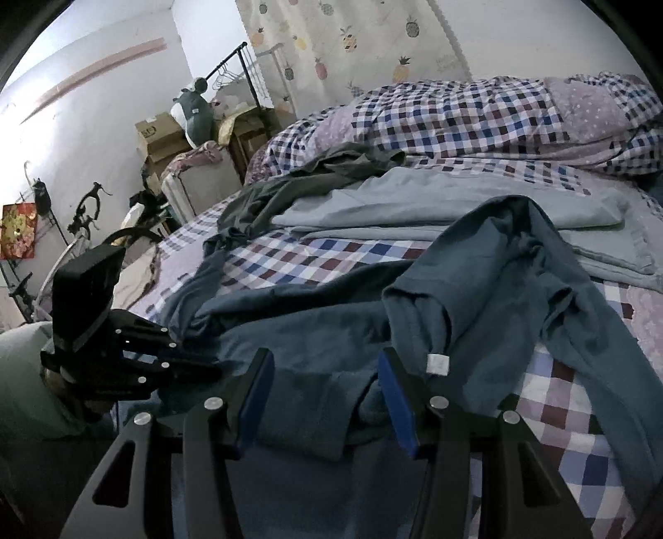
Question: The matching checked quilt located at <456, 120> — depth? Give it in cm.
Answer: 51.8

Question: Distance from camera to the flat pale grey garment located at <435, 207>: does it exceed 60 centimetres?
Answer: no

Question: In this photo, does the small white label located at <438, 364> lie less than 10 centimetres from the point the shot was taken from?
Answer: no

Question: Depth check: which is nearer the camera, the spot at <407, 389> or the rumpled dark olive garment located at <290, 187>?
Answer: spot at <407, 389>

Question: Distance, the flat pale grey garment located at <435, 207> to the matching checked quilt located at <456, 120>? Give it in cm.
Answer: 43.0

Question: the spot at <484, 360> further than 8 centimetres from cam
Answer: yes

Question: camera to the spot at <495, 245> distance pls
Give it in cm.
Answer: 21.2

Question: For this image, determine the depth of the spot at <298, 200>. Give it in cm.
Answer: 52.4

